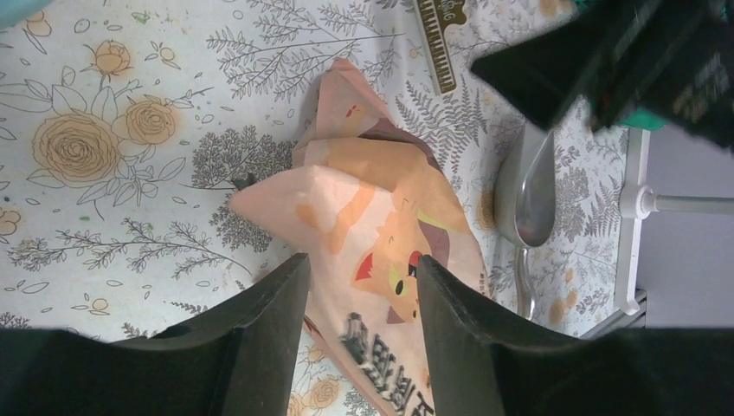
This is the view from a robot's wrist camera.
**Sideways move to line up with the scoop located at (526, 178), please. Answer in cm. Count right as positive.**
17.6

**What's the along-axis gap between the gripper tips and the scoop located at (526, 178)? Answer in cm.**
21.0

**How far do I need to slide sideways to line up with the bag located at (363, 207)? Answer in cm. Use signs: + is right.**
-0.1

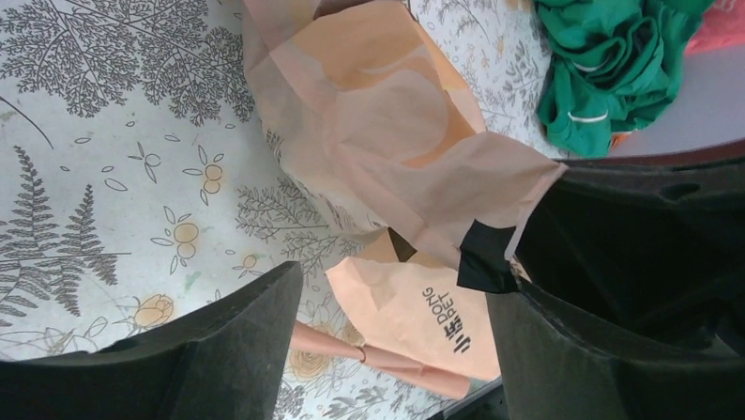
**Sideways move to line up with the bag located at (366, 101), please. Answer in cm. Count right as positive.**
-1.1

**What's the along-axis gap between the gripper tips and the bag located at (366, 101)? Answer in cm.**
5.1

